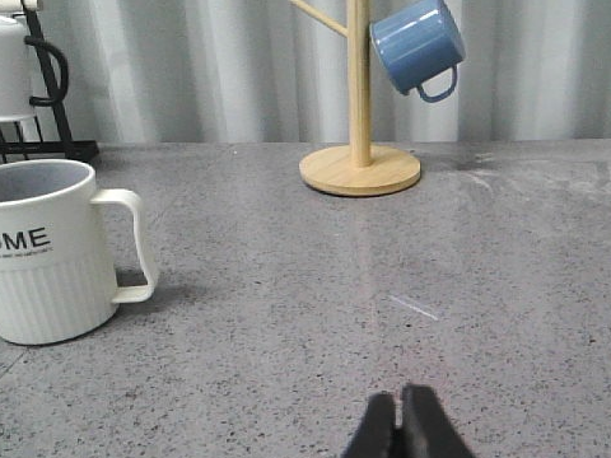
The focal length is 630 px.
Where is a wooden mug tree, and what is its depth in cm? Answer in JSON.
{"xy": [362, 168], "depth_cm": 64.7}
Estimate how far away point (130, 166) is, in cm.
70.9
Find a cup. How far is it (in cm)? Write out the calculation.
Location: (56, 291)
Endpoints: (75, 160), (75, 336)
Size in the image = 336 − 160 = 176 px
True size ≈ 11.3 cm
Distance from the camera = focal length × true size ÷ size in the image = 630 × 11.3 ÷ 176 = 40.4 cm
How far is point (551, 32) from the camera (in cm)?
74.5
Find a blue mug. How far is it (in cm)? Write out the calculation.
Location: (418, 41)
Endpoints: (387, 71), (460, 34)
Size in the image = √((460 − 387)² + (71 − 34)²) = 82 px
True size ≈ 7.6 cm
Distance from the camera = focal length × true size ÷ size in the image = 630 × 7.6 ÷ 82 = 58.4 cm
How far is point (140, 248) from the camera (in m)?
0.408
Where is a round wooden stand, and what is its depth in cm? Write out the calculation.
Location: (327, 171)
Endpoints: (301, 171), (420, 171)
Size in the image = 420 − 301 = 119 px
True size ≈ 12.2 cm
Distance from the camera = focal length × true size ÷ size in the image = 630 × 12.2 ÷ 119 = 64.6 cm
